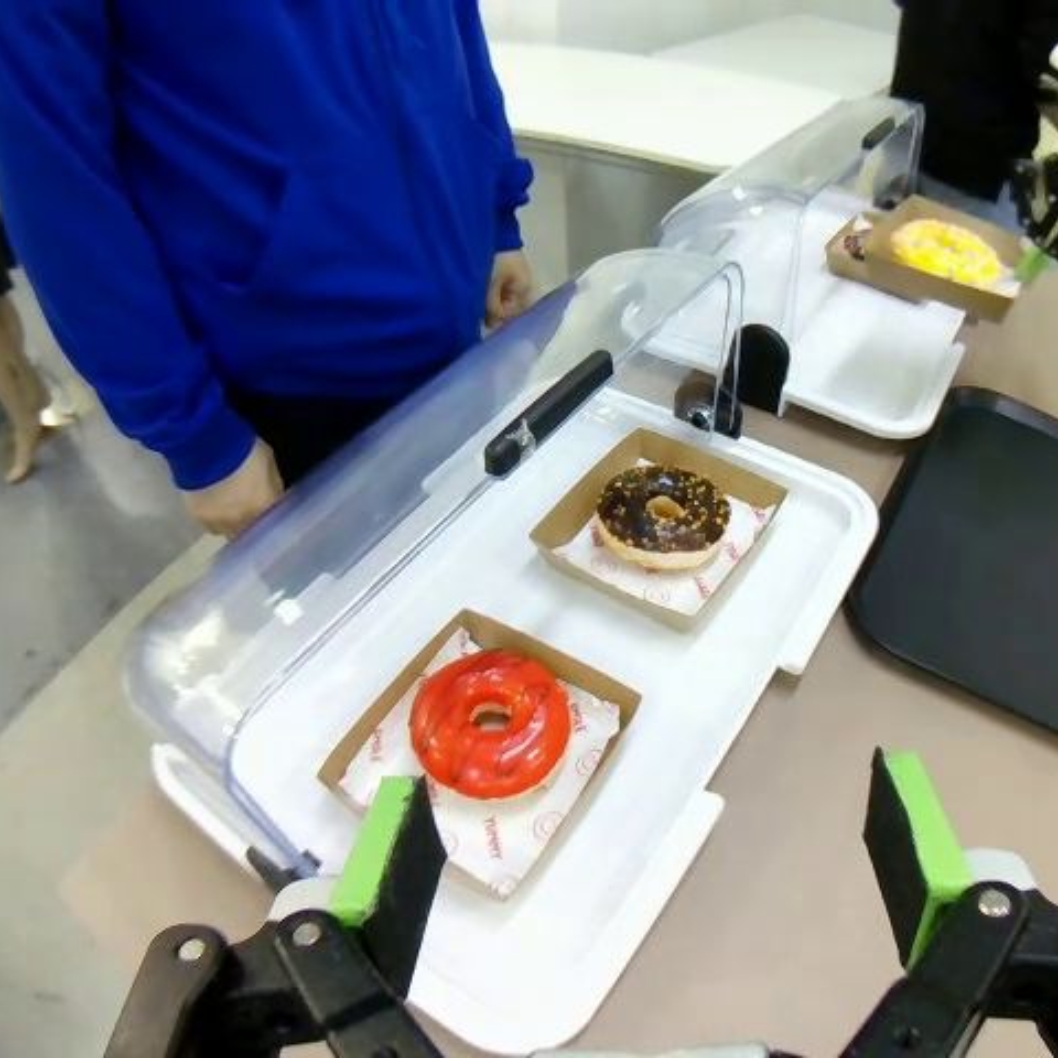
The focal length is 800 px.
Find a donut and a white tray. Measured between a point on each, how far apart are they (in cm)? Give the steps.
Donut: pixel (490, 717), depth ~ 45.3 cm
White tray: pixel (878, 353), depth ~ 73.7 cm
Gap in the image plane ~ 44.5 cm
Depth gap = 73.7 - 45.3 = 28.4 cm
Distance = sqrt(gap in the image plane**2 + depth gap**2) = sqrt(44.5**2 + 28.4**2) = 52.8 cm
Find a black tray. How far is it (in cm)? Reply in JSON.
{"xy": [1023, 567], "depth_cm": 55.8}
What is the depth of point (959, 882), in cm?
9.6
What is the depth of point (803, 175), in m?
0.63
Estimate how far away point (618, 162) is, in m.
1.19
